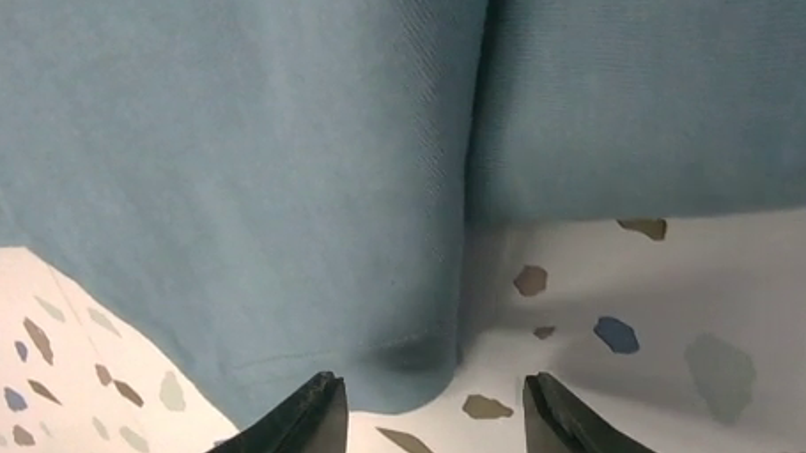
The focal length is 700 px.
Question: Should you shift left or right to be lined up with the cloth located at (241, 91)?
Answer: Should be left.

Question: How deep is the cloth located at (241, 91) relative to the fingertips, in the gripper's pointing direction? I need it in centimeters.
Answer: 4.2 cm along the approach axis.

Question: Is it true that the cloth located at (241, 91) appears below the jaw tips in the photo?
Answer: No.

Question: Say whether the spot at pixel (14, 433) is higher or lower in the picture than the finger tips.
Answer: The spot at pixel (14, 433) is lower in the picture.

